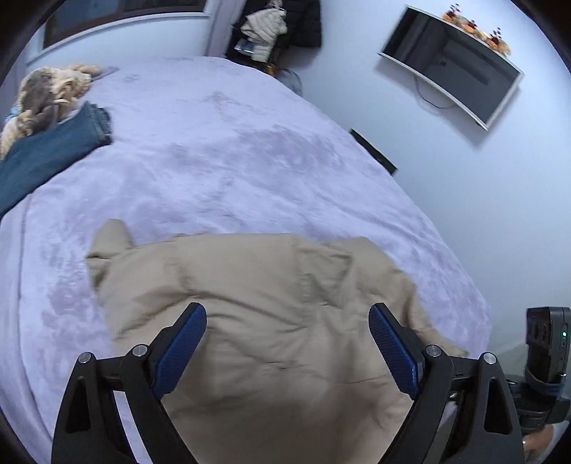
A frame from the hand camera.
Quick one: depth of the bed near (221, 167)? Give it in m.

0.393

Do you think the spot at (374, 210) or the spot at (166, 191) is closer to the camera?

spot at (166, 191)

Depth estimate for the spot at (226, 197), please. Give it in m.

0.359

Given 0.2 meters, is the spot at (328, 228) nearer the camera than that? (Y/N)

N

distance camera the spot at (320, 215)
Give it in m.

0.405

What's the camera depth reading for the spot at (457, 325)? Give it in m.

0.345

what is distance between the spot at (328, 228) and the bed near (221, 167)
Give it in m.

0.231

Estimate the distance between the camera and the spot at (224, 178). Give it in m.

0.381

